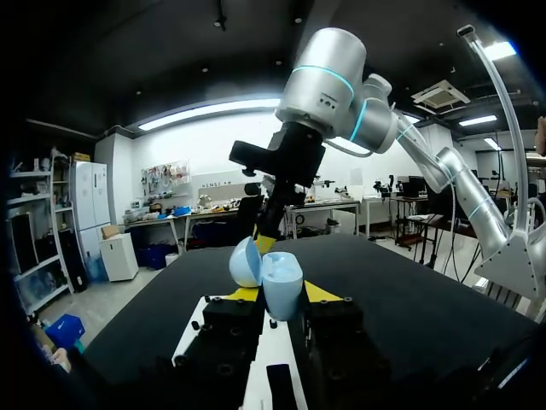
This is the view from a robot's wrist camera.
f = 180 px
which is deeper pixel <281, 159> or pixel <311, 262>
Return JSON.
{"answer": "pixel <311, 262>"}
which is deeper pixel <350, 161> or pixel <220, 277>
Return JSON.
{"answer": "pixel <350, 161>"}
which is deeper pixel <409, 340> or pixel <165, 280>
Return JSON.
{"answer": "pixel <165, 280>"}
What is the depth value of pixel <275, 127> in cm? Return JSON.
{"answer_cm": 297.6}
